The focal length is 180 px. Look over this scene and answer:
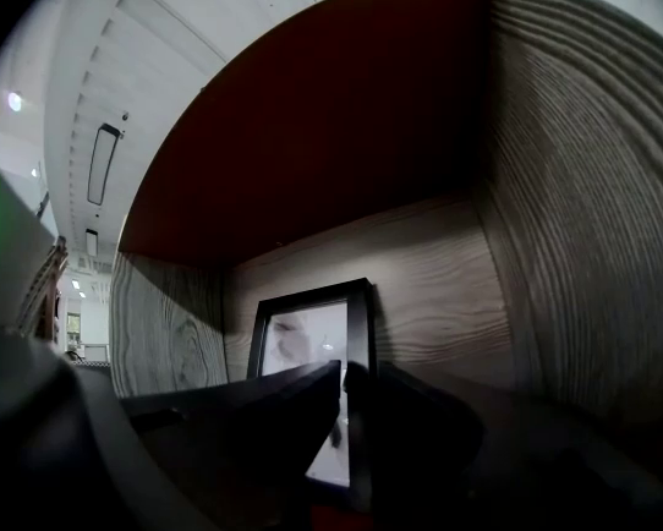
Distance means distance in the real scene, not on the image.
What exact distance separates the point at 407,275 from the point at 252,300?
16.8 centimetres

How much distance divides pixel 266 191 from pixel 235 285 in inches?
6.19

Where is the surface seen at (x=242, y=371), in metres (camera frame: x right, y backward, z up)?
(-0.108, -0.195, -0.123)

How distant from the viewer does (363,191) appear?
12.1cm

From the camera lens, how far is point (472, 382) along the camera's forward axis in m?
0.088

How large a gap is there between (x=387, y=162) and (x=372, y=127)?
0.026m

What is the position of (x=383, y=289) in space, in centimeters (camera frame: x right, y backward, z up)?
(3.9, -13.4, -1.8)

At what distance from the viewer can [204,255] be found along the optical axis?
0.186 metres

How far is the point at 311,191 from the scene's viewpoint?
0.382 ft

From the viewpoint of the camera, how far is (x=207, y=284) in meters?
0.221

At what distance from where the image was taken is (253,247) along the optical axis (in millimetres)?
188

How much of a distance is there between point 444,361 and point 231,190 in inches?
6.94

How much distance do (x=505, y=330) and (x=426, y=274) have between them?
0.068 meters

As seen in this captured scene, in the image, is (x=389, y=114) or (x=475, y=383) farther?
(x=475, y=383)

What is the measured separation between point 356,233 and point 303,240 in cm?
5.5

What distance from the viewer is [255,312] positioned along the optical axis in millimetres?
199

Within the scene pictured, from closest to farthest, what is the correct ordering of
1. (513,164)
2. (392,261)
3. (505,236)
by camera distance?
(513,164), (505,236), (392,261)

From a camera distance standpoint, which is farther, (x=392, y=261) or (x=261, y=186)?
(x=392, y=261)

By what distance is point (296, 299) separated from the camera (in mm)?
153

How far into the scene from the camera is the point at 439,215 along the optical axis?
4.83 inches

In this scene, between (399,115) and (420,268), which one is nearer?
(399,115)

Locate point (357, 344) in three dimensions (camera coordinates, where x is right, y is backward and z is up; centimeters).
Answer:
(1.7, -11.5, -5.2)

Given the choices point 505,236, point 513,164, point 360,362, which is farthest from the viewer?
point 360,362
